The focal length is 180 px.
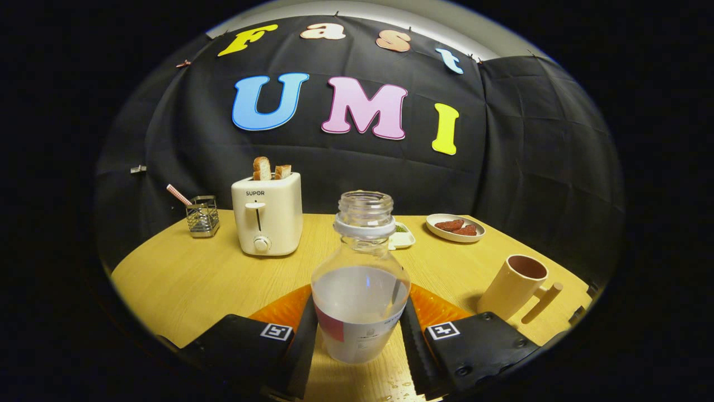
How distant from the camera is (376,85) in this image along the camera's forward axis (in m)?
0.624

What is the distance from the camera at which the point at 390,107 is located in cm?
66.3

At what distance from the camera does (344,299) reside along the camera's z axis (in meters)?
0.083

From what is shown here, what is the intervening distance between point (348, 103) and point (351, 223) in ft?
2.279

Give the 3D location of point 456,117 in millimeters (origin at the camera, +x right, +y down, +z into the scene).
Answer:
(514, -511, 764)

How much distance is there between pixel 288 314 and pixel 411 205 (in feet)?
2.537

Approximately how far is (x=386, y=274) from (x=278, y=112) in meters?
0.700

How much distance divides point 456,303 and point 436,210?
706mm

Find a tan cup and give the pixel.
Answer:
(514, 284)

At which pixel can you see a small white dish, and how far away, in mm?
[403,237], 435 mm

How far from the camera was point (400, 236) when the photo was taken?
43.8 centimetres

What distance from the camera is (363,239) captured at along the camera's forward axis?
0.285ft

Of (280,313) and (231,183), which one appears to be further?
(231,183)

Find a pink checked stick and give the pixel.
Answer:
(178, 194)

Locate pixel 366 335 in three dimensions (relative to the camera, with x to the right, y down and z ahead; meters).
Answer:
(0.005, 0.093, 0.082)

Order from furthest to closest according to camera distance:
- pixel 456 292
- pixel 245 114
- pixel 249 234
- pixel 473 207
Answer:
pixel 473 207
pixel 245 114
pixel 249 234
pixel 456 292

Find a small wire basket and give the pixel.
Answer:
[203, 216]

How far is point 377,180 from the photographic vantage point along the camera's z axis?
72.5 centimetres

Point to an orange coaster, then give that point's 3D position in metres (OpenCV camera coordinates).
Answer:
[284,308], at (-0.046, 0.076, 0.090)

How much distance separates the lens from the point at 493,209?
0.874m

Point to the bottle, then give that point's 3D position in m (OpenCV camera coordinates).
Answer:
[360,296], at (0.002, 0.056, 0.083)

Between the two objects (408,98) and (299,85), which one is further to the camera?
(408,98)

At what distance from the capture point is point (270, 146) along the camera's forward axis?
584 millimetres
